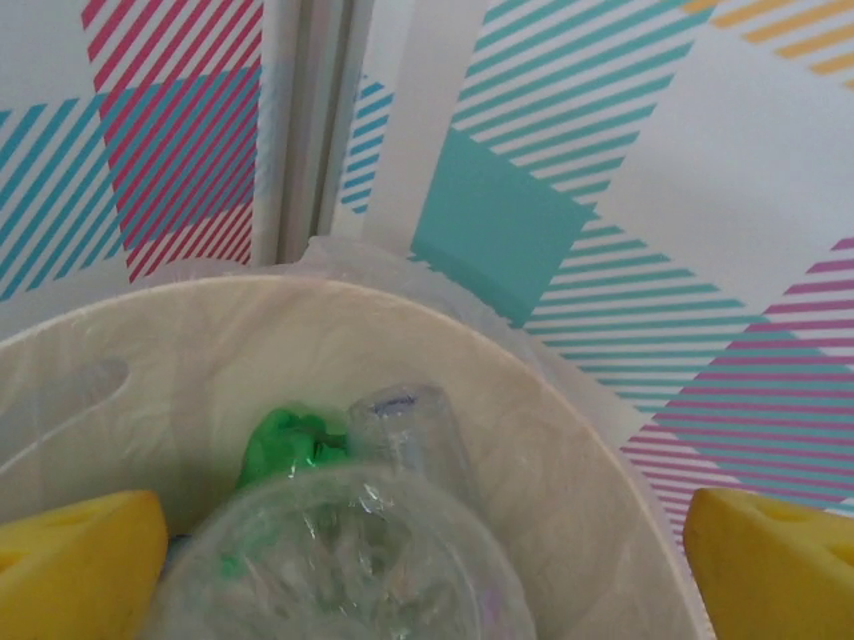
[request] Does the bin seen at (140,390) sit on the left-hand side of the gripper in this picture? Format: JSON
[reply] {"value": true}
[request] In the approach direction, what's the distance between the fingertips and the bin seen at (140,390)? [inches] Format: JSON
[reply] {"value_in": 5.0}
